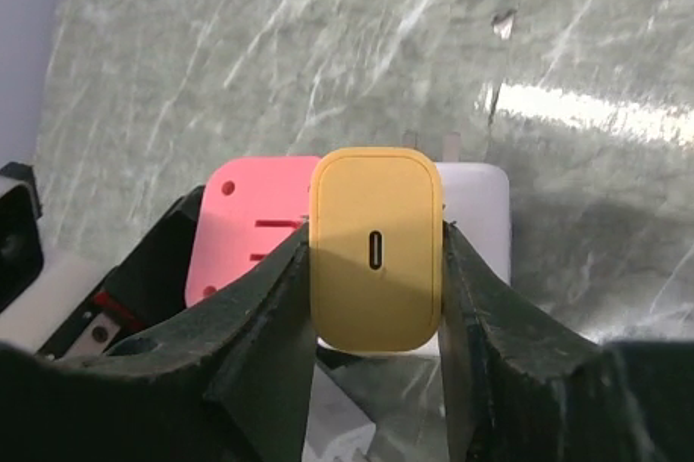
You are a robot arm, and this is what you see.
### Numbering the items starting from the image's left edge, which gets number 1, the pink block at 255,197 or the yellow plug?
The pink block.

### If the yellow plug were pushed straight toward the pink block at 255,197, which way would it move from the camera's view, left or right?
Left.

